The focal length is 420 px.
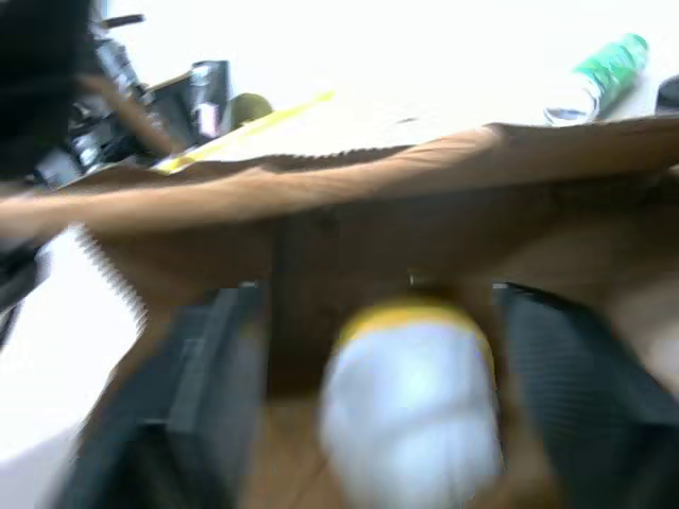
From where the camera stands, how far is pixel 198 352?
0.064 meters

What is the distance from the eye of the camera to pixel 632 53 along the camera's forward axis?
44.0 cm

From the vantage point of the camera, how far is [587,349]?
0.215 ft

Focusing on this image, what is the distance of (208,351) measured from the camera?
64 mm

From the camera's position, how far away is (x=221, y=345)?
0.067 metres

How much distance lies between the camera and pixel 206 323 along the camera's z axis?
70 mm

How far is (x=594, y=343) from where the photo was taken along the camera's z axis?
0.218ft

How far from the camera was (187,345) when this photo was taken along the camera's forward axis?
0.065 meters

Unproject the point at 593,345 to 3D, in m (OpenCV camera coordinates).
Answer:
(0.041, 0.014, 0.066)

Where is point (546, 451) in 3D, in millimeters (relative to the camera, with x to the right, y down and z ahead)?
(39, 36, 77)

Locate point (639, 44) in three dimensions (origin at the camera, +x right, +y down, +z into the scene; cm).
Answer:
(33.7, -23.4, 45.7)

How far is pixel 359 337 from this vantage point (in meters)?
0.132
